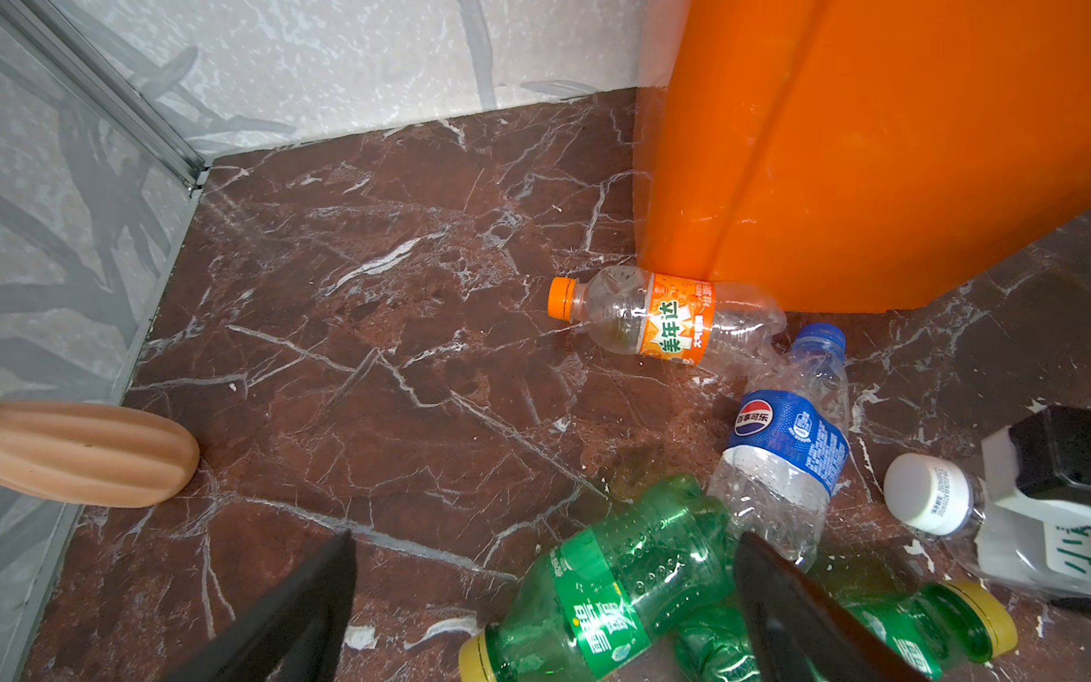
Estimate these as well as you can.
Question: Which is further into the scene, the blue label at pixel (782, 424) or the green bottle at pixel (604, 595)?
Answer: blue label

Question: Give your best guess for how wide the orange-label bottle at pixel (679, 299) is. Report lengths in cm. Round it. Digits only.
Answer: 4

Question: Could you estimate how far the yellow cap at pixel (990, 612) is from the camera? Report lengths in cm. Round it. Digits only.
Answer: 19

